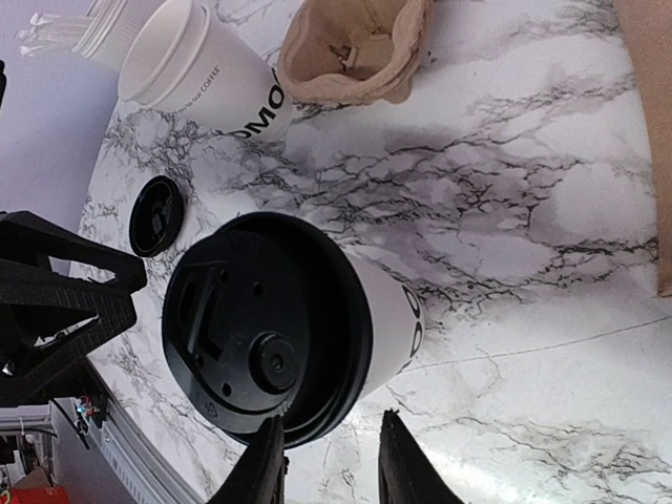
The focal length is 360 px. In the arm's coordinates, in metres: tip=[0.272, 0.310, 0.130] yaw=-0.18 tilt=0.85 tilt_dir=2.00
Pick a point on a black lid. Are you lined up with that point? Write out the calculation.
Black lid: at (269, 333)
Spot straight below the gripper: (444, 375)
Error right in the picture ≈ -0.022 m
Error up in the picture ≈ 0.028 m
Picture right, in the arm's axes = (cos(yaw), sin(yaw)) = (cos(-0.18), sin(-0.18)) = (0.984, -0.179)
Picture up, in the arm's axes = (-sin(yaw), cos(yaw)) = (0.179, 0.984)
Move = error right × picture right + error up × picture up = -0.022 × (0.984, -0.179) + 0.028 × (0.179, 0.984) = (-0.017, 0.031) m
New position = tip + move = (0.272, 0.310) + (-0.017, 0.031) = (0.255, 0.341) m
Length of the move = √((-0.017)² + 0.031²) = 0.035 m
Lined up (within 0.02 m)? 0.035 ≥ 0.02, so no
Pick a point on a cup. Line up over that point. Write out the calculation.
Cup: at (187, 67)
Spot straight below the gripper: (444, 375)
Error right in the picture ≈ -0.109 m
Error up in the picture ≈ 0.185 m
Picture right, in the arm's axes = (cos(yaw), sin(yaw)) = (cos(-0.18), sin(-0.18)) = (0.984, -0.179)
Picture up, in the arm's axes = (-sin(yaw), cos(yaw)) = (0.179, 0.984)
Move = error right × picture right + error up × picture up = -0.109 × (0.984, -0.179) + 0.185 × (0.179, 0.984) = (-0.074, 0.202) m
New position = tip + move = (0.272, 0.310) + (-0.074, 0.202) = (0.198, 0.512) m
Length of the move = √((-0.074)² + 0.202²) = 0.215 m
Already lined up (within 0.02 m)? 0.215 ≥ 0.02, so no
